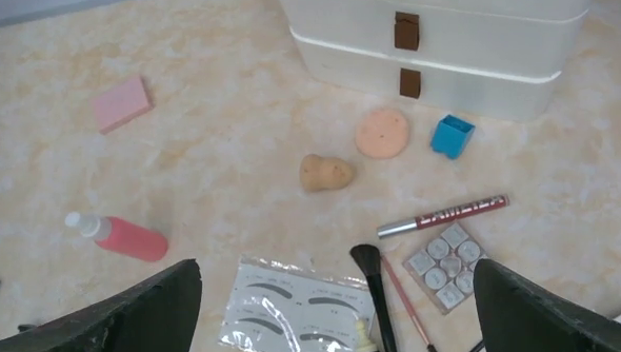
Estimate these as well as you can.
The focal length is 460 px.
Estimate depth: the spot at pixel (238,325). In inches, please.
18 inches
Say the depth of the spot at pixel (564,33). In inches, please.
13 inches
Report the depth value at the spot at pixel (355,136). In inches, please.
20 inches
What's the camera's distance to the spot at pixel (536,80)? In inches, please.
16 inches
